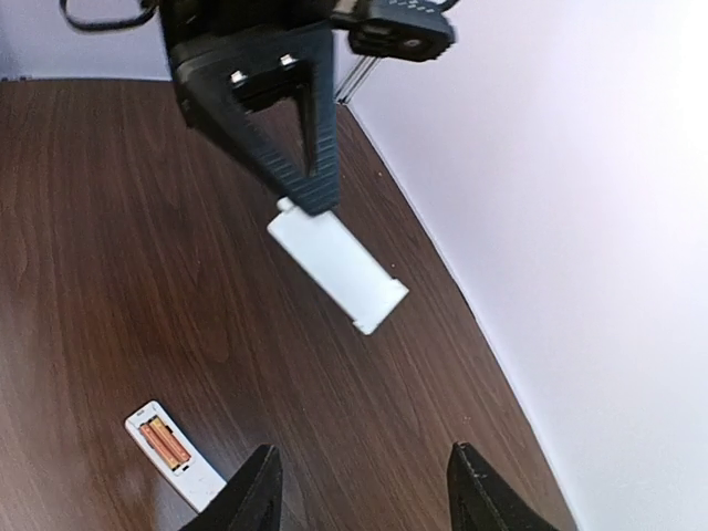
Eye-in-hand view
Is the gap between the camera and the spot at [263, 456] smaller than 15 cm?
Yep
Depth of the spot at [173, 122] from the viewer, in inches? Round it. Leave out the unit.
18
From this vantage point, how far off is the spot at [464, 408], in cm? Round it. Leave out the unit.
50
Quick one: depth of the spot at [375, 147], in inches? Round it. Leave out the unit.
29
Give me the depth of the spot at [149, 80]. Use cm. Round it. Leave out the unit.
46
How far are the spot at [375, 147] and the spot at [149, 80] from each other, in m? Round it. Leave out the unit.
0.45
